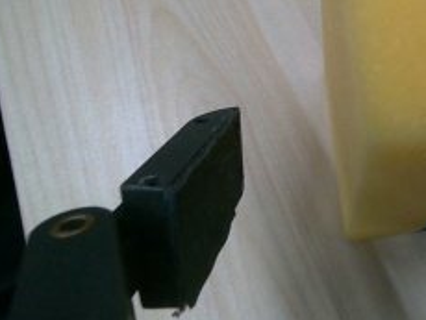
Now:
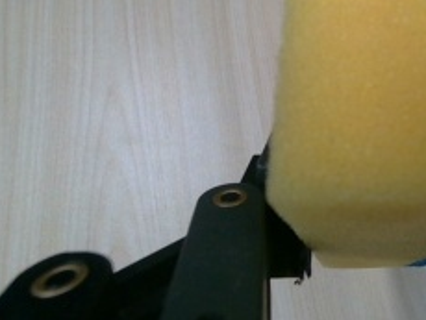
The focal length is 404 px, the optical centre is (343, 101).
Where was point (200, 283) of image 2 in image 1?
on the gripper
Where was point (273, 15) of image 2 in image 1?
out of view
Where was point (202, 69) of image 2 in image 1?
out of view
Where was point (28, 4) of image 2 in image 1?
out of view
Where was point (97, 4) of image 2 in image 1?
out of view
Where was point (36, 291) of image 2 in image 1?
on the gripper
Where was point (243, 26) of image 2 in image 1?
out of view
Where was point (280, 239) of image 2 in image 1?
on the gripper
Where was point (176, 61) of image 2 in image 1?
out of view
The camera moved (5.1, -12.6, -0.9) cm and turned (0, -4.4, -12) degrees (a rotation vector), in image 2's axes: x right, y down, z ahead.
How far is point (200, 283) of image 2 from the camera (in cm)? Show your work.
Same point in image 1: it moves with the camera, so can't triangulate
Depth: about 5.5 cm
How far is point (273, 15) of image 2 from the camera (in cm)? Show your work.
Same point in image 1: out of view, so can't triangulate
Depth: about 24.9 cm
